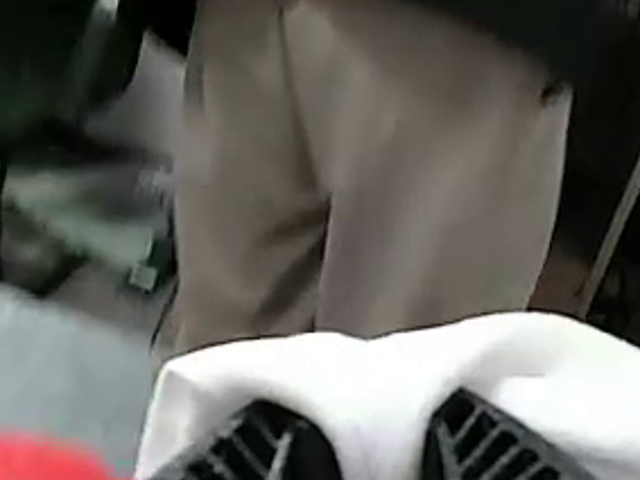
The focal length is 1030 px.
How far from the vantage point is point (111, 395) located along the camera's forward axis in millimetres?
679

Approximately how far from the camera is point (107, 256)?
179.7 centimetres

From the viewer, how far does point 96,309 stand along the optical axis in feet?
5.44

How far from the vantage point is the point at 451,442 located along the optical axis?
113 mm
